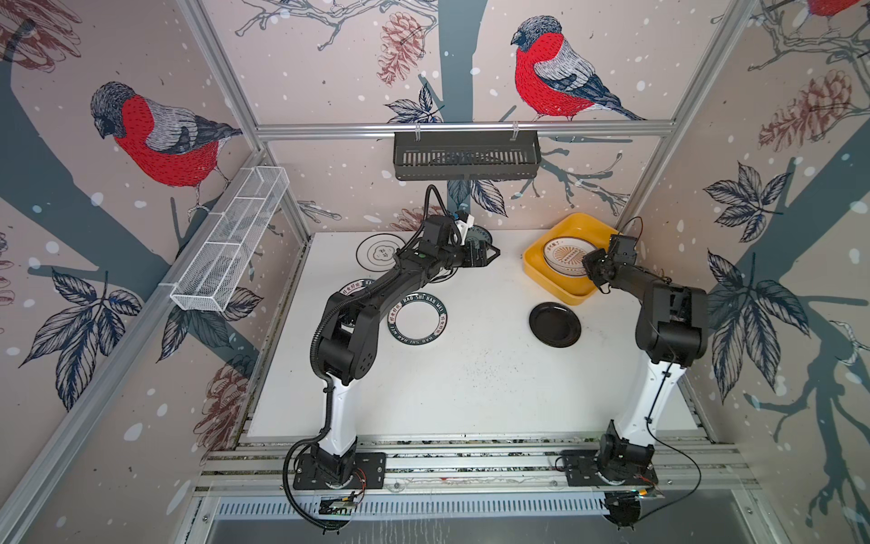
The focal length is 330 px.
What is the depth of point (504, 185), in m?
1.128
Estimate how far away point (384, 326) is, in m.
0.990
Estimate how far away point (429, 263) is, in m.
0.715
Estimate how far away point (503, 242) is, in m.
1.194
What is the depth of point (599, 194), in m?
1.151
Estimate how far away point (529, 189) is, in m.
1.137
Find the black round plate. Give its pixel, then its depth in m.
(552, 323), 0.968 m
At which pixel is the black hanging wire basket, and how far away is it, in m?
(442, 156), 1.078 m
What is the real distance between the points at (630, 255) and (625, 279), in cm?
11.9
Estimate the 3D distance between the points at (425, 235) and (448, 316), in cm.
33.9
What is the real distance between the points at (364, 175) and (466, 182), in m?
0.339
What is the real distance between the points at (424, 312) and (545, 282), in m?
0.380
